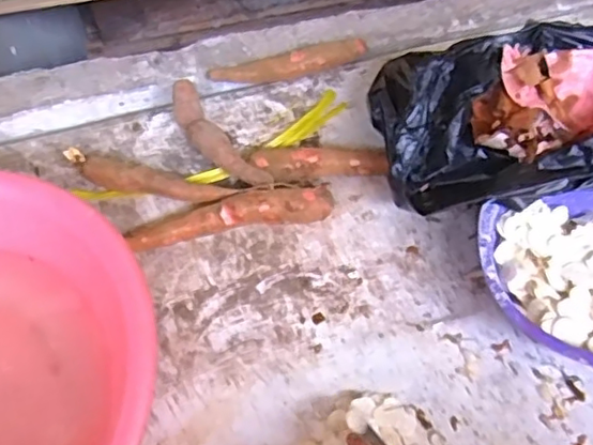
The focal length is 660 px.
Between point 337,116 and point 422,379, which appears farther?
point 337,116

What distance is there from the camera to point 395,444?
1.836 feet

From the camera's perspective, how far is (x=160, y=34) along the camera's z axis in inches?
67.29

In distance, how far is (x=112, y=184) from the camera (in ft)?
2.351

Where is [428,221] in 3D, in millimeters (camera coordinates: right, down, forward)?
(138, -1, 694)

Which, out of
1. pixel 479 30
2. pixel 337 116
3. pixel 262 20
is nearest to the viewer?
pixel 337 116

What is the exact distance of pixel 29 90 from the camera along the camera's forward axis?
82.1 cm

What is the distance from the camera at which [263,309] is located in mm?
646

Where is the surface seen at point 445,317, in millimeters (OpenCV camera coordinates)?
(140, 88, 629)

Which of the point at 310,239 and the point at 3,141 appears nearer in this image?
the point at 310,239

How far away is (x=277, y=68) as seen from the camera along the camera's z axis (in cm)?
80.9

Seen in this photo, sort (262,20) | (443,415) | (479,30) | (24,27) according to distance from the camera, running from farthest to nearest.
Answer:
(262,20) > (24,27) > (479,30) > (443,415)

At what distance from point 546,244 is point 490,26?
37.3cm

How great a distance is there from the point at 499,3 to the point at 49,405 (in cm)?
72.7

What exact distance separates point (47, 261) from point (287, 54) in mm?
384

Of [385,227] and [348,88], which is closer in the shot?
[385,227]

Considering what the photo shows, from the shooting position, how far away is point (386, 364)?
0.605 meters

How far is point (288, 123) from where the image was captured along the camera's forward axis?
0.781 metres

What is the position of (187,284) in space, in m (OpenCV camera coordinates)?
(-0.109, 0.061, 0.662)

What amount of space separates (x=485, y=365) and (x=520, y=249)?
110 mm

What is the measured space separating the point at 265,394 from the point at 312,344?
6.2cm

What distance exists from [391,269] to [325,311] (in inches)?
3.18

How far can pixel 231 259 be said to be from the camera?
0.678m
